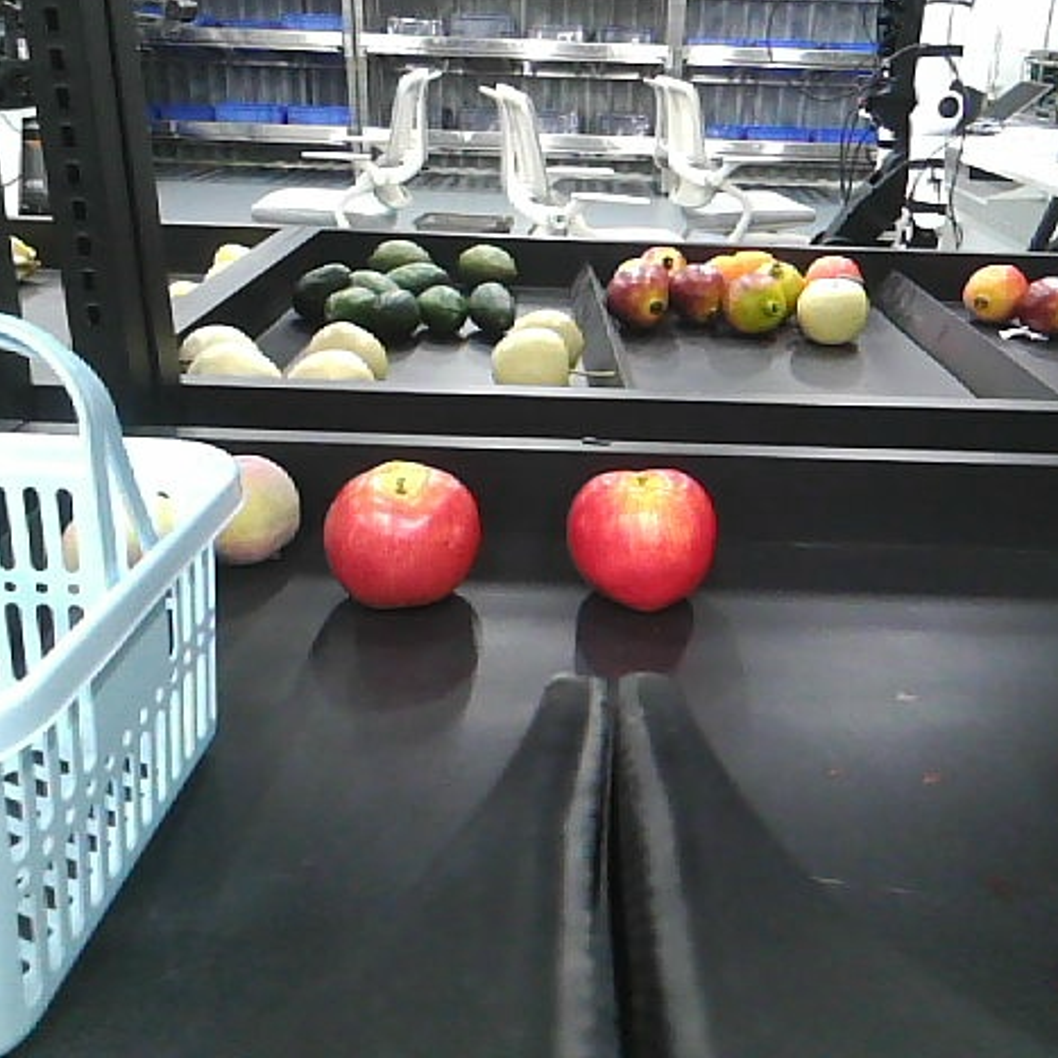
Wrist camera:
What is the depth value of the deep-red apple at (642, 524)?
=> From the lens, the deep-red apple at (642, 524) is about 70.4 centimetres away.
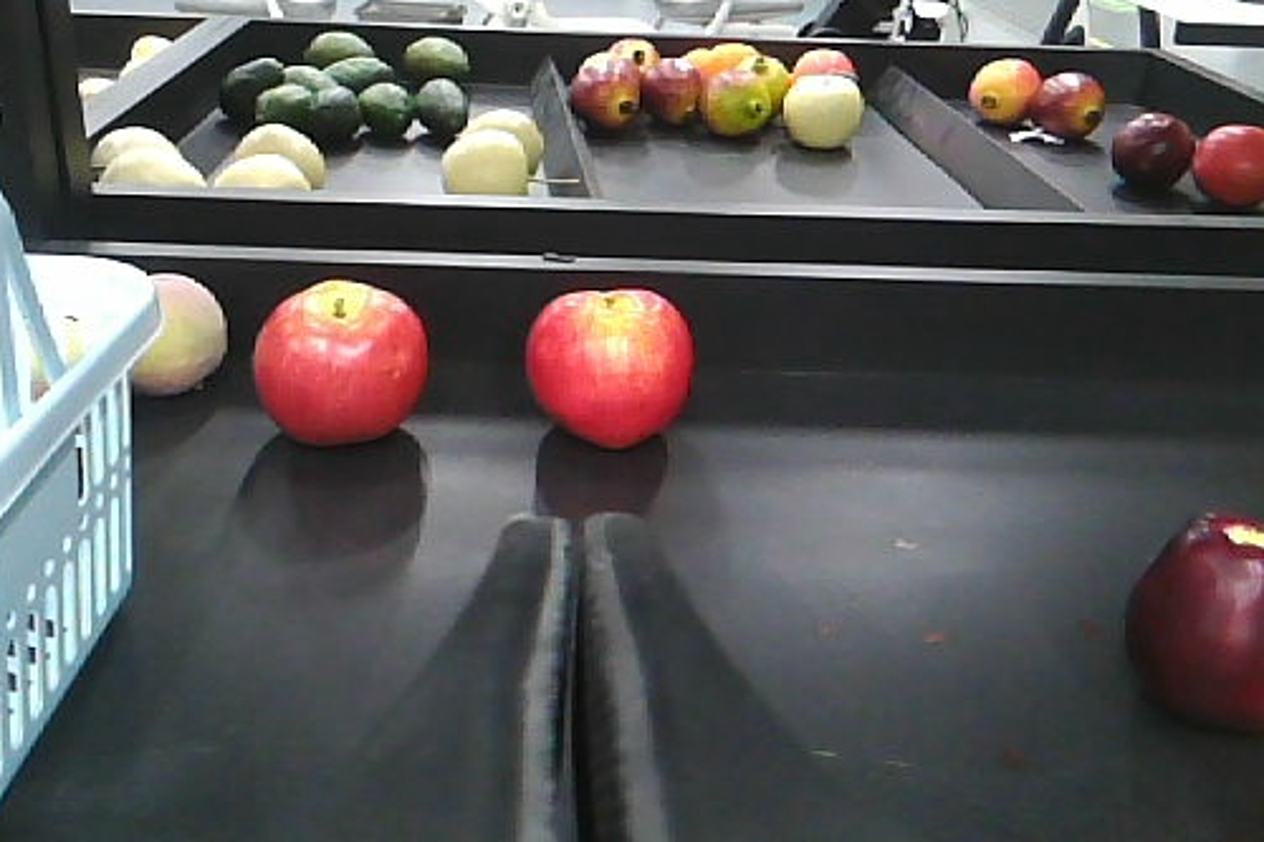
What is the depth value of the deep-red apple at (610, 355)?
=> From the lens, the deep-red apple at (610, 355) is about 69.7 centimetres away.
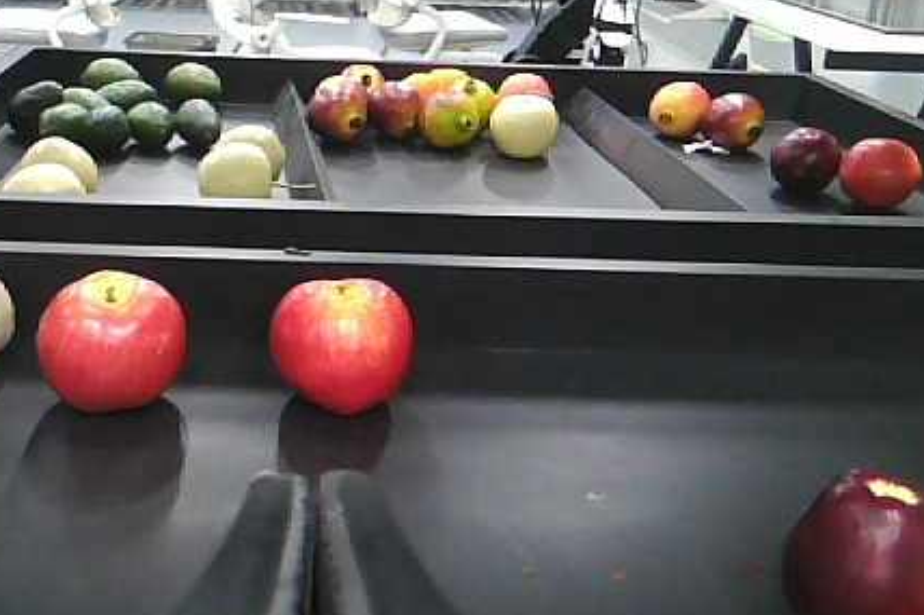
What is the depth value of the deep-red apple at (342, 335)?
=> From the lens, the deep-red apple at (342, 335) is about 69.7 centimetres away.
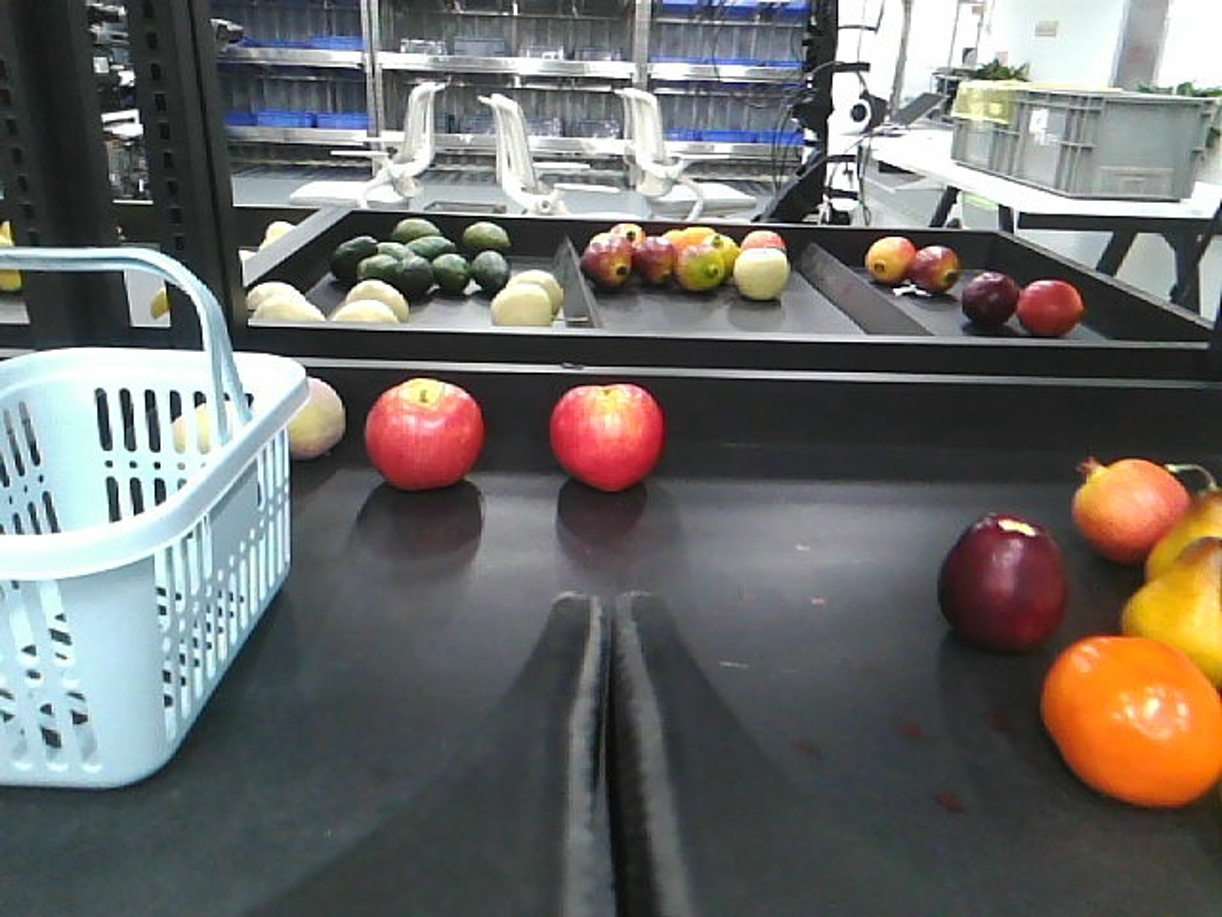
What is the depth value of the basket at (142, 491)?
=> From the lens, the basket at (142, 491) is about 66.9 centimetres away.
